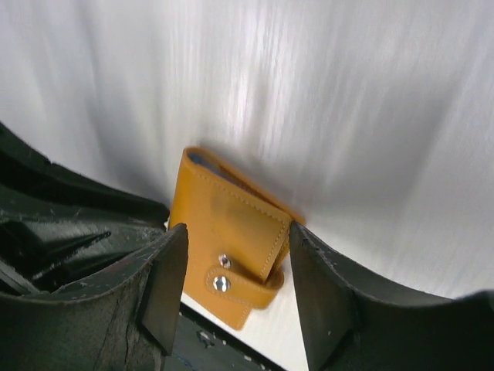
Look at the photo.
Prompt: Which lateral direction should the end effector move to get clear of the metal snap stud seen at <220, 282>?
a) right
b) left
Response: a

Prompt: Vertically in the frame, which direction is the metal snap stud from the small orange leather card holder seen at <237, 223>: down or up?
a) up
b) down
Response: b

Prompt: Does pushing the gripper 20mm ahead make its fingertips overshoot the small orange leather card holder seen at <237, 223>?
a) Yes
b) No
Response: a

